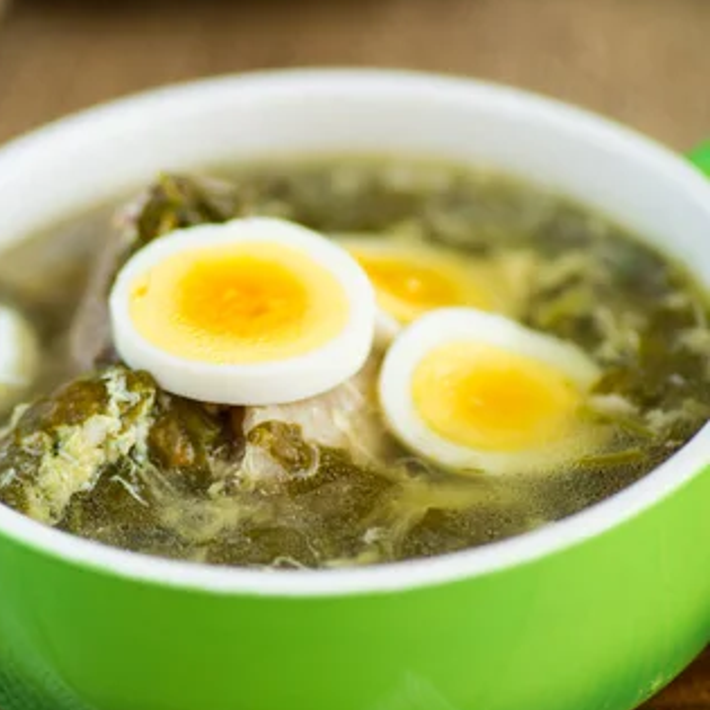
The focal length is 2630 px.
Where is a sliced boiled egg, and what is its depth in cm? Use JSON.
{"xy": [244, 312], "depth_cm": 42.1}
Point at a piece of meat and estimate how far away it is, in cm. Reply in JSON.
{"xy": [136, 235], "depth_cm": 44.1}
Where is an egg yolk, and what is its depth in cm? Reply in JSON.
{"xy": [237, 303], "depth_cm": 42.4}
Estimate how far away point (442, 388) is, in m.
0.421
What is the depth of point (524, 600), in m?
0.366
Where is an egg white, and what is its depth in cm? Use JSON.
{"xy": [249, 375], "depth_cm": 40.8}
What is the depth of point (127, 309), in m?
0.422
